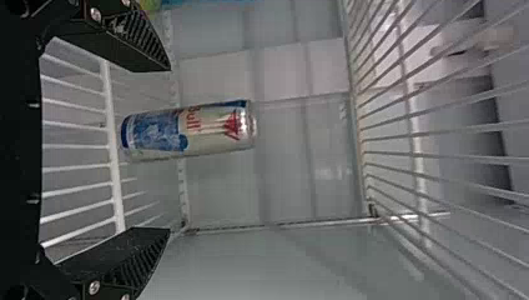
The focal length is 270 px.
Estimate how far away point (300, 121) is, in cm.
42.4
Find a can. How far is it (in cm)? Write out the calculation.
Position in the image: (208, 128)
Endpoints: (121, 140), (254, 123)
Size in the image = sqrt((254 - 121)^2 + (140 - 123)^2) = 134 px
Actual size ≈ 13.5 cm
Distance from the camera = focal length * actual size / size in the image = 270 * 13.5 / 134 = 27.2 cm
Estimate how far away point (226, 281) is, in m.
0.244
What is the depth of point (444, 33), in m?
0.395
